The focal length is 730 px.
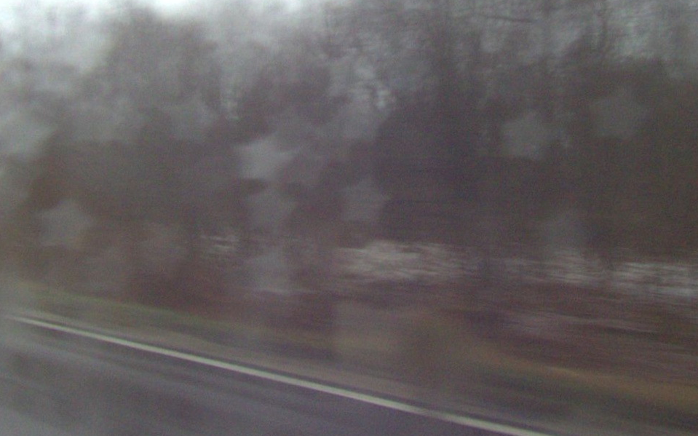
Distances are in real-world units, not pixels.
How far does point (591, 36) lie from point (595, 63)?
0.57 m

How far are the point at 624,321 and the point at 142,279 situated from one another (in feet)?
38.7

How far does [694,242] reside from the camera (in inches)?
678

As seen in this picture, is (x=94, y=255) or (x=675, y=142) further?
(x=94, y=255)

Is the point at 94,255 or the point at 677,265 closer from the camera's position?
the point at 677,265

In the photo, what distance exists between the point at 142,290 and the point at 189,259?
6.45 ft

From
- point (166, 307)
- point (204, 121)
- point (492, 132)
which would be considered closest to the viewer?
point (492, 132)

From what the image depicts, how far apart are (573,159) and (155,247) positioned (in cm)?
1111

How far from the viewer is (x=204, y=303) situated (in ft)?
64.6

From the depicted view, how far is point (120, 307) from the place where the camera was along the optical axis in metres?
17.5

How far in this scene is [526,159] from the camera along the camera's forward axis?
14600 mm

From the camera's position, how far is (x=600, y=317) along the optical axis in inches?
637

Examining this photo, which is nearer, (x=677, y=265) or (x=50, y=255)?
(x=677, y=265)

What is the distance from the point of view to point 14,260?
1979cm

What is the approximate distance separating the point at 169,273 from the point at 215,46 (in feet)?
30.8

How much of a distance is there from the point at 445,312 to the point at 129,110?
1399cm

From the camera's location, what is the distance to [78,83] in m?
26.9

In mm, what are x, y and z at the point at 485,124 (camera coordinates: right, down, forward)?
(2680, -1788, 14347)

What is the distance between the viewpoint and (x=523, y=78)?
12815 mm

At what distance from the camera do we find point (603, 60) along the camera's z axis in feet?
51.6

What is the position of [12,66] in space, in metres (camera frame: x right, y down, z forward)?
(-13.89, -6.07, 29.11)

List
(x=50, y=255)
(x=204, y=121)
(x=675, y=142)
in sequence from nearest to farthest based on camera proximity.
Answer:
(x=675, y=142), (x=50, y=255), (x=204, y=121)

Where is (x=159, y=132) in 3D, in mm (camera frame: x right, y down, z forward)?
(-6090, -2679, 22915)
